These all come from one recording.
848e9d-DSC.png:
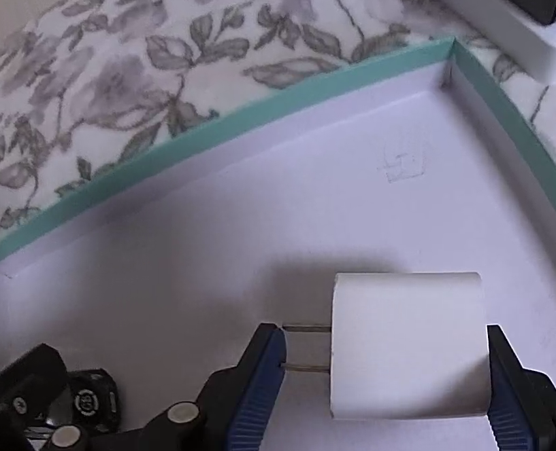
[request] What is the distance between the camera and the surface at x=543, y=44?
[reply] The camera is 15.7 cm from the surface at x=543, y=44.
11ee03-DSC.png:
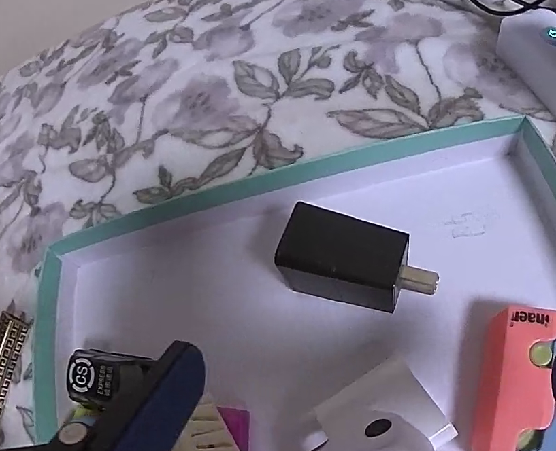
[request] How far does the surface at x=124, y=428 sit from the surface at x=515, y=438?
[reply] About 13.4 cm apart.
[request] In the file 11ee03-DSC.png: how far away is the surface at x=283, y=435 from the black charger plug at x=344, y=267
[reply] They're about 8.2 cm apart.
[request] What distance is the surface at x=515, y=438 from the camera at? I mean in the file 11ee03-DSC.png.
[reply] The surface at x=515, y=438 sits about 12.3 cm away.
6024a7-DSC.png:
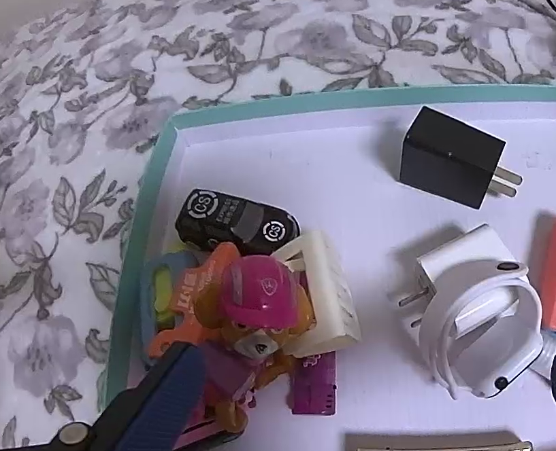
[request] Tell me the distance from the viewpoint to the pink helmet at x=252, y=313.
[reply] It's 14.7 cm away.
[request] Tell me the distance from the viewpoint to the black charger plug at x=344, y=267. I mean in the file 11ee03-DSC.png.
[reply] It's roughly 16.0 cm from the lens.
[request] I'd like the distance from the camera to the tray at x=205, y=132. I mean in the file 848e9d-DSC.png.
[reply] The depth is 18.1 cm.
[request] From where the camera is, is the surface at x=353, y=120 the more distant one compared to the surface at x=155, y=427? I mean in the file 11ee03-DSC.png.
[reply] yes
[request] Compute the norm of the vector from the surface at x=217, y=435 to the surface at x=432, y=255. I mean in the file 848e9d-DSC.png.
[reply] Around 11.4 cm, point to point.
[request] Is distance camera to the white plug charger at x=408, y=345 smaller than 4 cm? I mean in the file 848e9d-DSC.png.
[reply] no
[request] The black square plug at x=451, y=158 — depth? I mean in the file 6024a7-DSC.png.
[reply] Somewhere near 19.3 cm.
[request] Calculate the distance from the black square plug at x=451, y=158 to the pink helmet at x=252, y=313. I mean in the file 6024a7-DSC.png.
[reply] They're about 12.4 cm apart.
